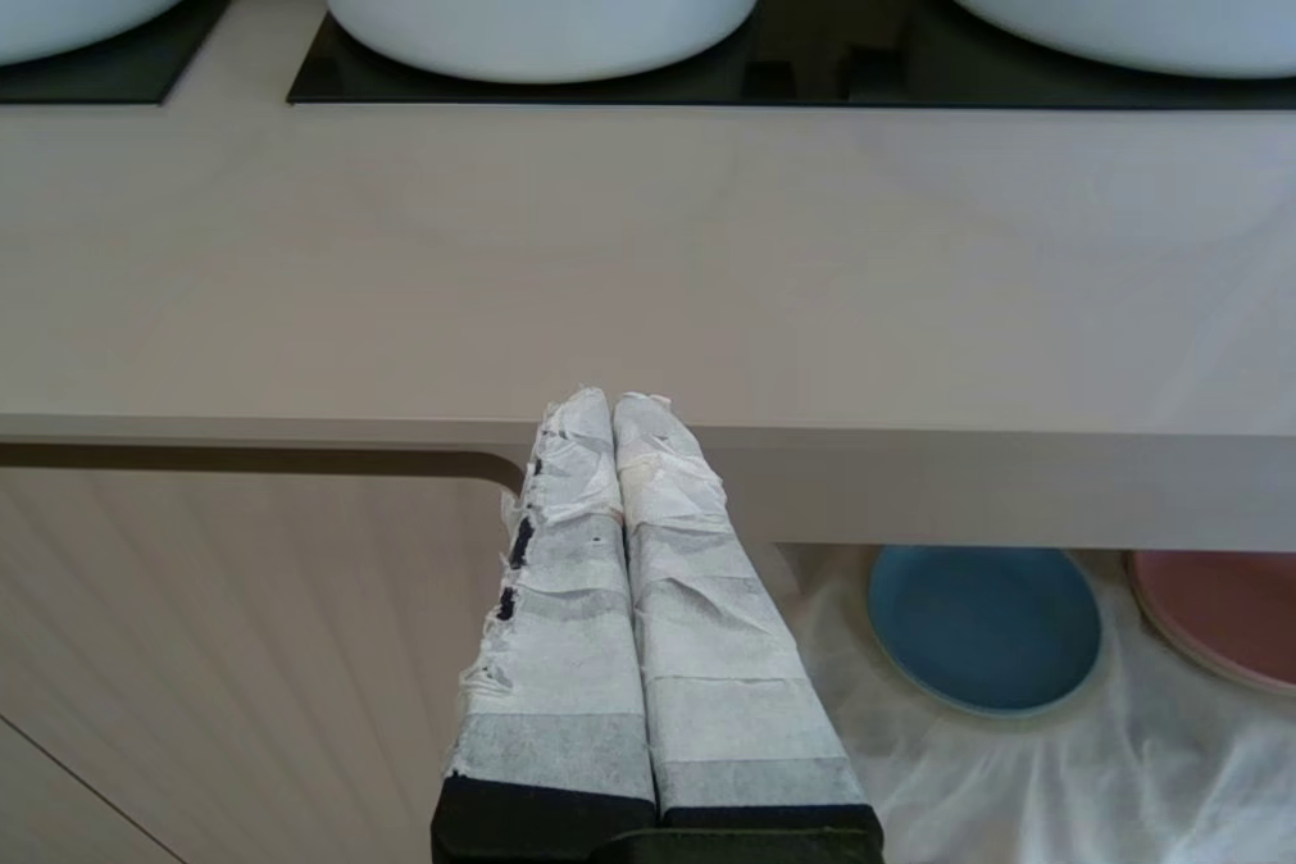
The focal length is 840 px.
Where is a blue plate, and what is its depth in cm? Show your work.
Position in the image: (986, 623)
Edge pixels: (875, 629), (1102, 634)
Size in pixels = √((1102 − 875)² + (634 − 629)²) = 227 px
True size ≈ 18.1 cm
Distance from the camera = focal length × true size ÷ size in pixels = 840 × 18.1 ÷ 227 = 67.0 cm
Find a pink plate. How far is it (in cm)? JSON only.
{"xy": [1254, 613], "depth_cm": 71.4}
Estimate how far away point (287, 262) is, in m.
0.409
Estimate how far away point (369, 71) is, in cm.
53.1
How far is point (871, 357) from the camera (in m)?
0.360
